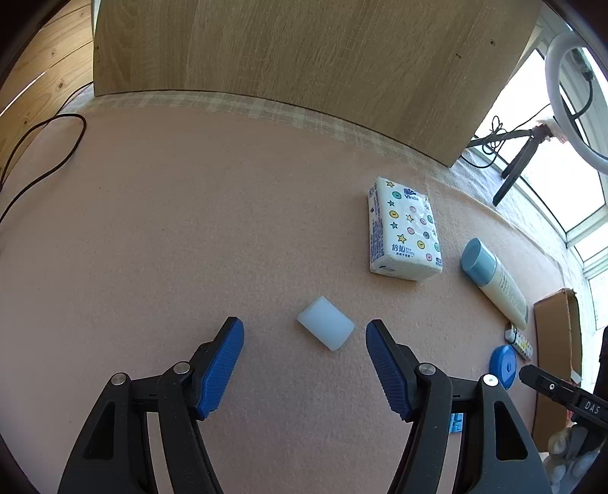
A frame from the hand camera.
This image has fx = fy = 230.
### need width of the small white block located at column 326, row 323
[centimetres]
2.1

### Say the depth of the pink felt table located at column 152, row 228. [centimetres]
13.5

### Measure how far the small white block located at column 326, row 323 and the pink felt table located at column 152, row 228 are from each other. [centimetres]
13.0

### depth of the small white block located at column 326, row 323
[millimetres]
130

